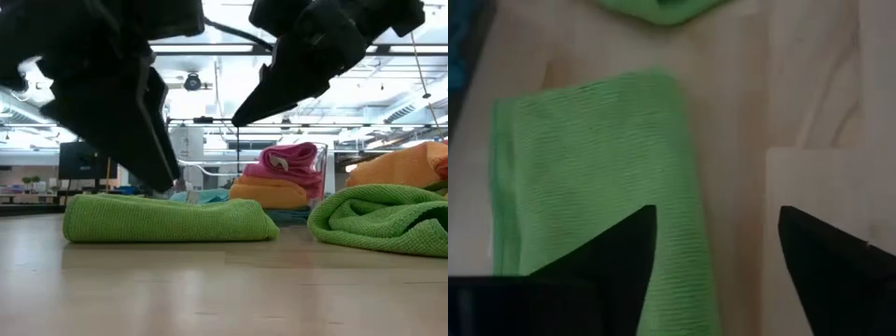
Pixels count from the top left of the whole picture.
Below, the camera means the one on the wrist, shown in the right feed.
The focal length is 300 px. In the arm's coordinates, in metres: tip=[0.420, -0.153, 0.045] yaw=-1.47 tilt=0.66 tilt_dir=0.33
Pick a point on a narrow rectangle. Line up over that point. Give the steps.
Narrow rectangle: at (591, 177)
Where the gripper would land: (733, 233)
Gap right in the picture ≈ -0.068 m
Gap up in the picture ≈ 0.026 m
Picture right, in the arm's axes = (cos(yaw), sin(yaw)) = (cos(-1.47), sin(-1.47)) = (0.101, -0.995)
Picture up, in the arm's axes = (-sin(yaw), cos(yaw)) = (0.995, 0.101)
Move = gap right × picture right + gap up × picture up = -0.068 × (0.101, -0.995) + 0.026 × (0.995, 0.101) = (0.019, 0.070) m
Target = tip + move = (0.420, -0.153) + (0.019, 0.070) = (0.439, -0.083) m
Distance to move = √(0.019² + 0.070²) = 0.073 m
Already lined up (within 0.02 m)? 0.073 ≥ 0.02, so no
